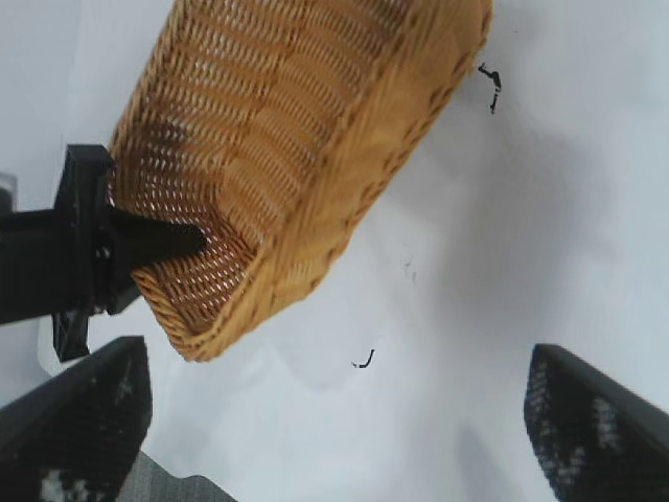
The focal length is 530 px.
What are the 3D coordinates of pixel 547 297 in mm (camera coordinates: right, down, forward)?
(119, 33, 307)

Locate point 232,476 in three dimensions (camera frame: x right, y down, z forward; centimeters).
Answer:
(-8.9, 20.1, 45.6)

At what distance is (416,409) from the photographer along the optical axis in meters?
0.353

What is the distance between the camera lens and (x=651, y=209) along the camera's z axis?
279 mm

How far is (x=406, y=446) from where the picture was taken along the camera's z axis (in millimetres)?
357

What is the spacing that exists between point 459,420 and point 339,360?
0.099 meters

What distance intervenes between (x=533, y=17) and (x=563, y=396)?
28.3 centimetres

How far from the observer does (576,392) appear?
3.95 inches

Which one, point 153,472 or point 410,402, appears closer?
point 410,402

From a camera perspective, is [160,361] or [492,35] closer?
[492,35]

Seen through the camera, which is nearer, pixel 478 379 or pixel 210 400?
pixel 478 379

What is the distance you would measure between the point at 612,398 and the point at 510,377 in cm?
23.6

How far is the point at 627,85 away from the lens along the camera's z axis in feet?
0.953

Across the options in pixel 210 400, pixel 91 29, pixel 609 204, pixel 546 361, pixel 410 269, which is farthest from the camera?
pixel 91 29

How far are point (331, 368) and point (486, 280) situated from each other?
0.451ft

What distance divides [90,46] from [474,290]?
578 millimetres

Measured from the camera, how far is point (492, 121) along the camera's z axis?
335mm

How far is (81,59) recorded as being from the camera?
2.229 feet

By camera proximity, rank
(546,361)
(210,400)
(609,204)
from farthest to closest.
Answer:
(210,400) > (609,204) > (546,361)

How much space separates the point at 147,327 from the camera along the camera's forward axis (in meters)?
0.549

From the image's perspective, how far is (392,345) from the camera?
0.368 metres

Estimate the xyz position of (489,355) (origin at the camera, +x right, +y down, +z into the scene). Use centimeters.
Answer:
(9.2, 7.0, 32.6)

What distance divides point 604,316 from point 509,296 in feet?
0.170
